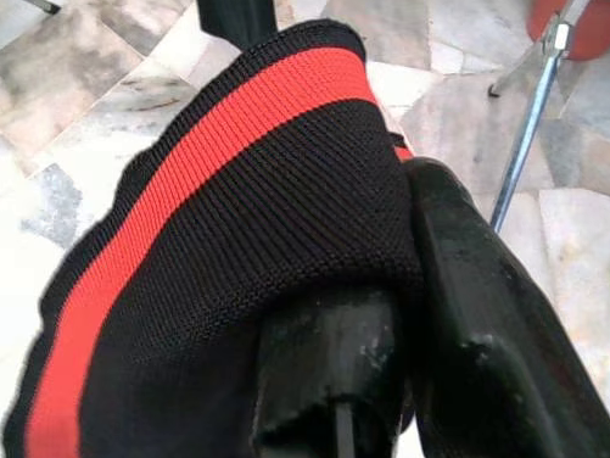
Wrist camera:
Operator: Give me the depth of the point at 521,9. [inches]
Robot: 47.2
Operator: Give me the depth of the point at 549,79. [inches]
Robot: 27.5
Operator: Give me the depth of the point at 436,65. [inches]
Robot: 43.5
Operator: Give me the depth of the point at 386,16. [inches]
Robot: 46.9
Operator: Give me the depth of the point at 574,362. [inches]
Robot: 2.5
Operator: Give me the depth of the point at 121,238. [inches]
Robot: 3.5
